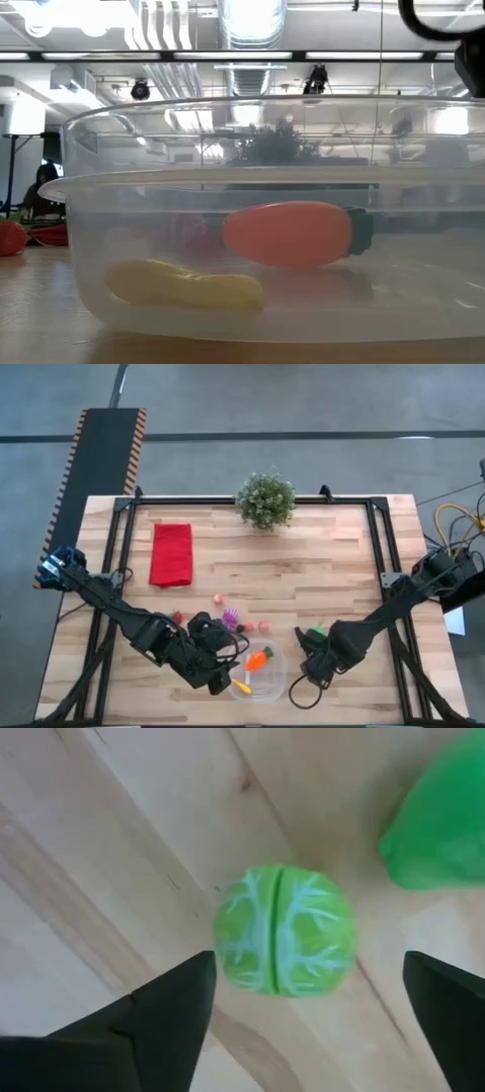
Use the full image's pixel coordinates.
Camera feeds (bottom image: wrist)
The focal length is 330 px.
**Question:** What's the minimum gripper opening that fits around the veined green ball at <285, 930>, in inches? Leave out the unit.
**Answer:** 1.9

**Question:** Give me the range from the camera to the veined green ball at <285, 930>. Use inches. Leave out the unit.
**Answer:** 4.0

